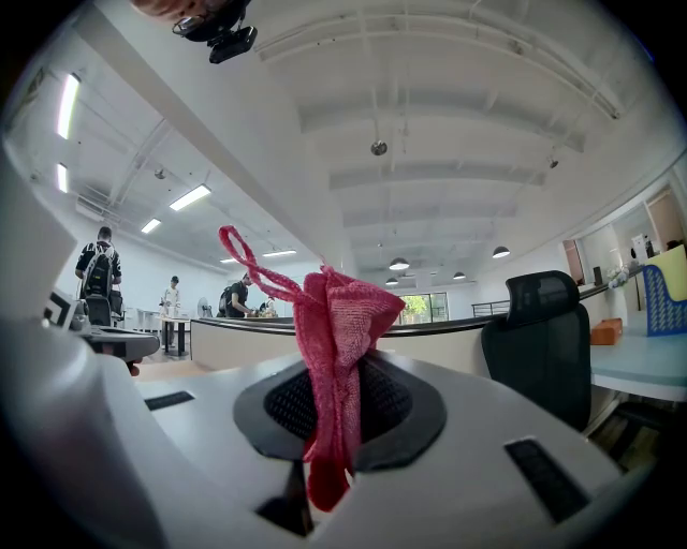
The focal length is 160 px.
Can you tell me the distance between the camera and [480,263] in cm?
505.2

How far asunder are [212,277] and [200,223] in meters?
2.558

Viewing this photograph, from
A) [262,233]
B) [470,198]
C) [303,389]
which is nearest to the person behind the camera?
[303,389]

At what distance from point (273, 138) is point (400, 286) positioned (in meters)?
6.011

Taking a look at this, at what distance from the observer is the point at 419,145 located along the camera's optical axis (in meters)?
2.217

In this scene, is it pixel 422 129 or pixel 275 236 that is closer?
pixel 422 129

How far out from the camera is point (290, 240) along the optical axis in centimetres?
502.9

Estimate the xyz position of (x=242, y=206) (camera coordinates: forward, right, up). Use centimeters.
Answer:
(335.8, -240.7, 150.7)

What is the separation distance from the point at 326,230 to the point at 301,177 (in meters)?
1.242

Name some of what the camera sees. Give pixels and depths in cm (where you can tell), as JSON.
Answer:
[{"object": "black office chair", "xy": [538, 332]}, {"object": "pinkish-red terry cloth", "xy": [340, 317], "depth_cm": 8.9}]

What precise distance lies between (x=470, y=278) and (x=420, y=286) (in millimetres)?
2039

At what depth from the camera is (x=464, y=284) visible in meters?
5.381

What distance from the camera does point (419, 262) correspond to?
5.909 meters

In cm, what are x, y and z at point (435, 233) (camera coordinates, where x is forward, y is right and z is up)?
(454.3, 280.8, 112.3)

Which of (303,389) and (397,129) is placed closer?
(303,389)

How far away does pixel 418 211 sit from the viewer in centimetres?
384.3

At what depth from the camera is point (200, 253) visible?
15.952 ft

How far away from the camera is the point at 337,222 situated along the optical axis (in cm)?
392.6
